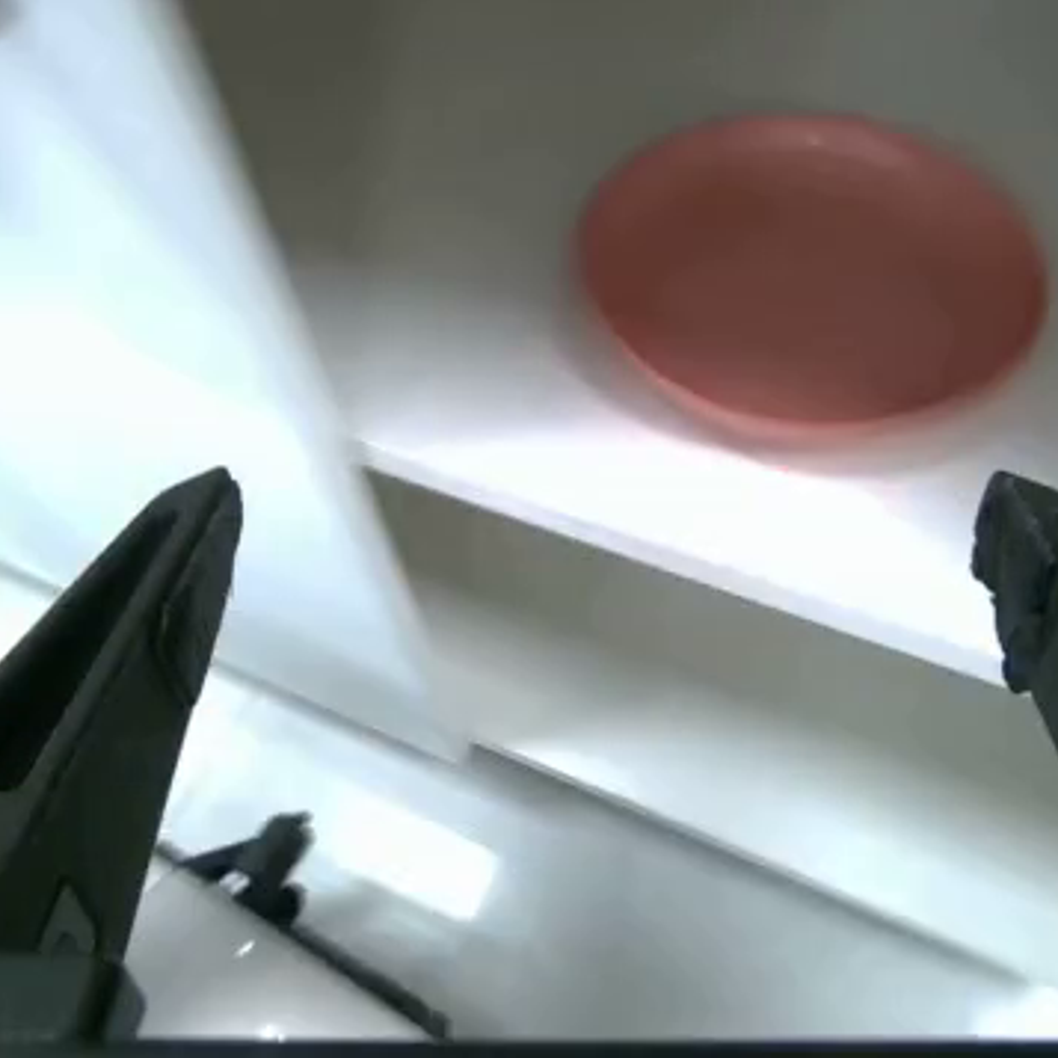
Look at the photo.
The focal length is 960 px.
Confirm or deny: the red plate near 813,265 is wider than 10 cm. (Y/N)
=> Y.
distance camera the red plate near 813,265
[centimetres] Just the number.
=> 34.8
